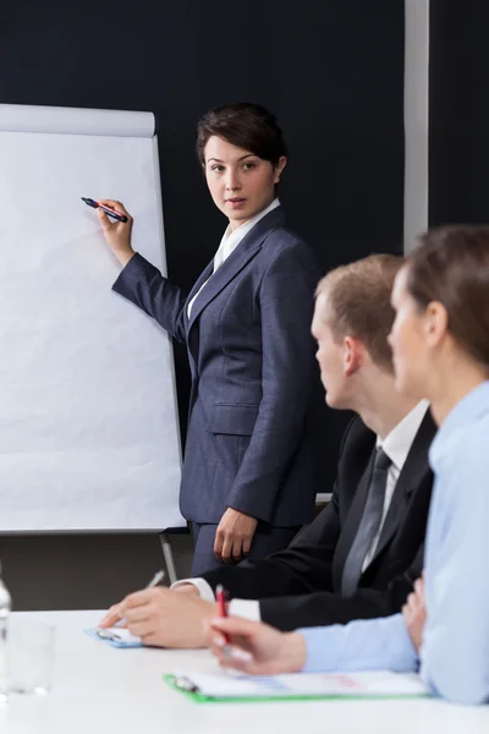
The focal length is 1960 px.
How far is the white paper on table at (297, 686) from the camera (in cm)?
267.5
